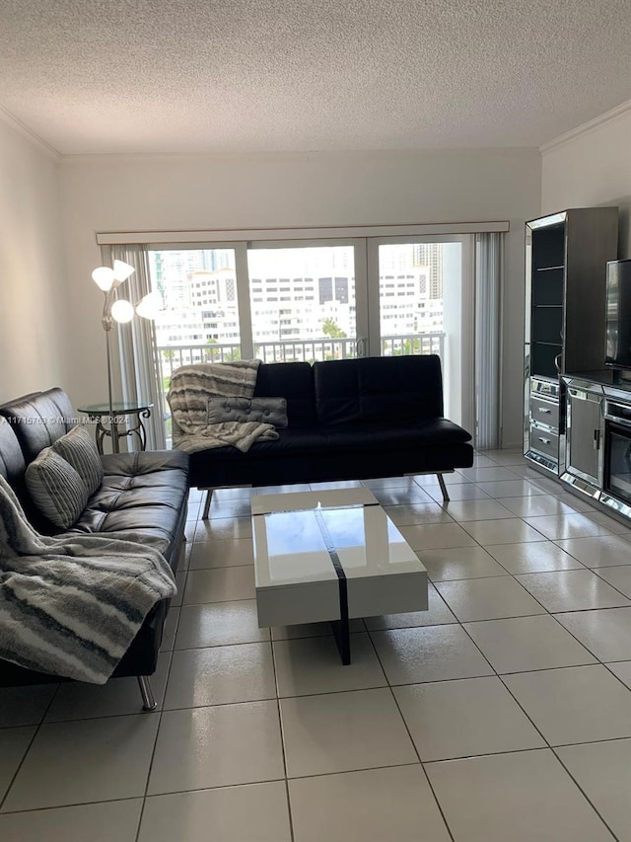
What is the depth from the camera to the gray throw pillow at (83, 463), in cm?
306.2
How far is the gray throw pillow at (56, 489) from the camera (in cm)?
264.5
